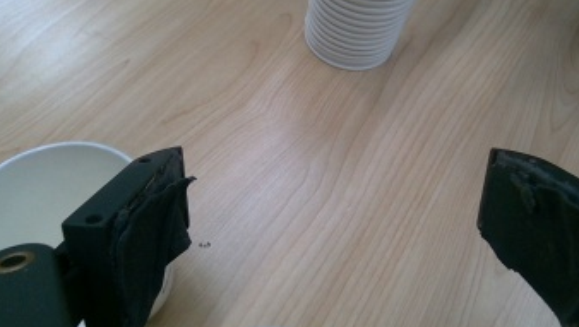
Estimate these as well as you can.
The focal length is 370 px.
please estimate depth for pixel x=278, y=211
Depth: 223 millimetres.
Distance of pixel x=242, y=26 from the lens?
The depth is 295 millimetres.
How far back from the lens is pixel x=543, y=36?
It's 319 millimetres away.
